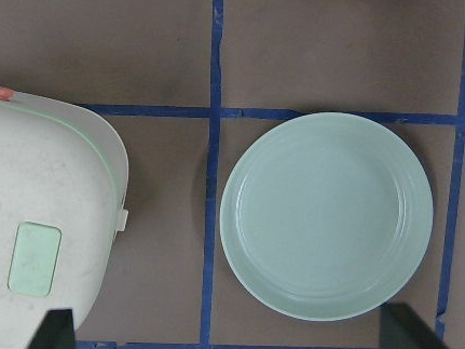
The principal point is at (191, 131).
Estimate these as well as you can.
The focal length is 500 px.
Report the 3D vector pointing from the gripper's fingertips to the pale green button. Axes: x right, y down, z forward. Units: meters.
(-0.104, 0.009, 0.144)

